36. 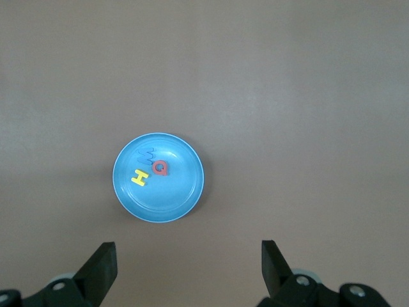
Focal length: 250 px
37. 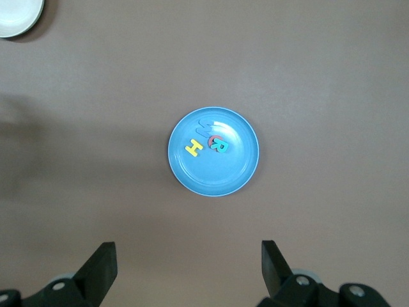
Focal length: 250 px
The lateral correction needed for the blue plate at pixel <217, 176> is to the right.
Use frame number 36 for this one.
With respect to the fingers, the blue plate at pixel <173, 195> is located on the left.
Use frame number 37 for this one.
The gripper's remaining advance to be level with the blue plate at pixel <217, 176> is 15.5 in.
